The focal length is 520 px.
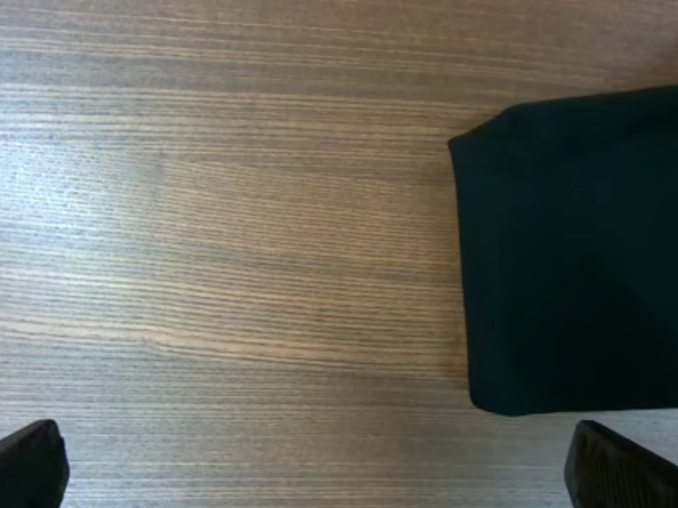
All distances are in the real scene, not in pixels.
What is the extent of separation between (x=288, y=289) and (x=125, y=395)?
0.324ft

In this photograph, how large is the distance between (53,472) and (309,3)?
0.242m

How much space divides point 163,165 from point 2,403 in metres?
0.144

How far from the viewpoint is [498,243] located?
0.914 feet

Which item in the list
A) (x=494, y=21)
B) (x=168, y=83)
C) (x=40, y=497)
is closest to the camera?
(x=40, y=497)

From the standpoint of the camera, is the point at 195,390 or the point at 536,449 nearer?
the point at 195,390

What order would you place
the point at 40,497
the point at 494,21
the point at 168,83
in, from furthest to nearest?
the point at 494,21, the point at 168,83, the point at 40,497

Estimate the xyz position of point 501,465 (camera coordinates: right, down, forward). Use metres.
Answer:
(0.090, 0.117, 0.287)

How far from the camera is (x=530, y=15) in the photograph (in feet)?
0.913

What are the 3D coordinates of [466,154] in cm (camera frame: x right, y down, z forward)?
(6.6, -5.2, 27.5)

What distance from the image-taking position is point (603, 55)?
0.934 feet

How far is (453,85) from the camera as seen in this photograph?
0.275 metres

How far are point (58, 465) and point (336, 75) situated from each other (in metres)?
0.223

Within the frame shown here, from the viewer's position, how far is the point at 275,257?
26.6cm

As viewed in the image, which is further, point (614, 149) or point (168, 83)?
point (614, 149)

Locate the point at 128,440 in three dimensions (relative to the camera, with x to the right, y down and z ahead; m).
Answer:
(-0.108, 0.095, 0.260)

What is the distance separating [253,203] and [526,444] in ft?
0.654

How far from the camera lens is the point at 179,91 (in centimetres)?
25.6

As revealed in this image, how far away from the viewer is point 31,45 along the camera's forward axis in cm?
24.6

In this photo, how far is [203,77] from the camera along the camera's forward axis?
25.8cm

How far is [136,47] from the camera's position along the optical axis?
0.829 ft

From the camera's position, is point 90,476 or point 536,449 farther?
point 536,449
